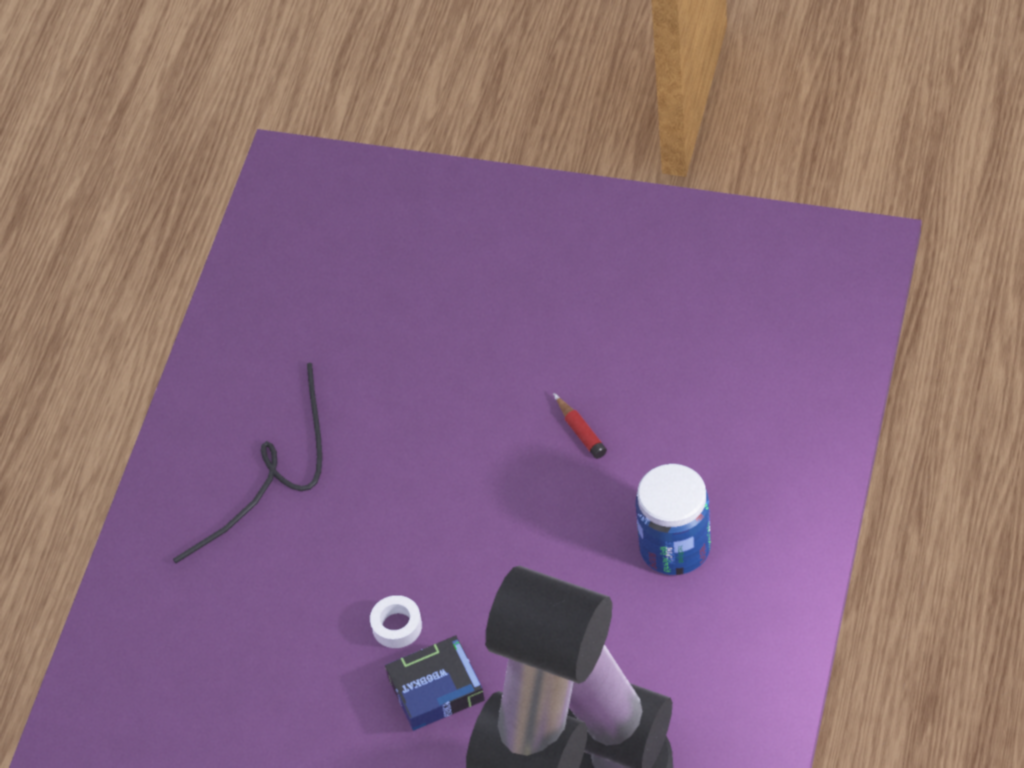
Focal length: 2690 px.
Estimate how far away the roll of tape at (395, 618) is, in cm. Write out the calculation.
Physical span ~ 5.4 cm
Endpoints: (390, 597), (402, 646)
Span in the image = sqrt((402 - 390)**2 + (646 - 597)**2) = 50 px
Depth = focal length * physical span / span in the image = 2690 * 5.4 / 50 = 290.5 cm
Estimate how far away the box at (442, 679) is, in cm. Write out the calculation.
Physical span ~ 8.0 cm
Endpoints: (398, 698), (471, 667)
Span in the image = sqrt((471 - 398)**2 + (698 - 667)**2) = 79 px
Depth = focal length * physical span / span in the image = 2690 * 8.0 / 79 = 272.4 cm
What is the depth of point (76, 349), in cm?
416.3
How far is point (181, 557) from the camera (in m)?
2.865
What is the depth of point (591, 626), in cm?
222.8
